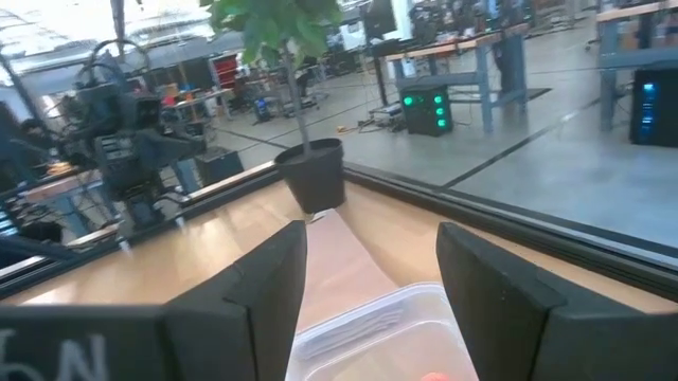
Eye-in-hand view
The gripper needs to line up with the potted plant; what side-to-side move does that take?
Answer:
84 millimetres to the left
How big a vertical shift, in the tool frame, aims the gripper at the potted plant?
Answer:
100 millimetres up
